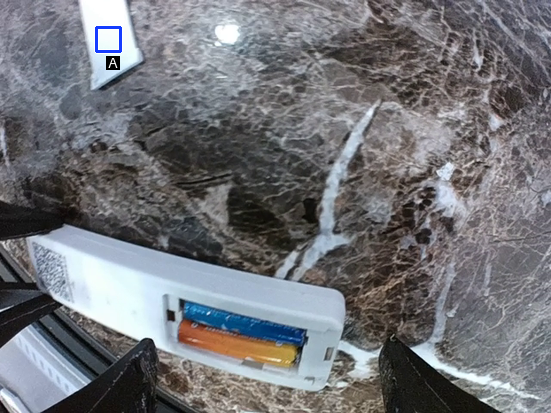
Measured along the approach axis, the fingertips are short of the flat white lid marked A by 5.2 centimetres.
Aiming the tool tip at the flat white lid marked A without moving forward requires 6.5 centimetres to the left and 10.8 centimetres up.
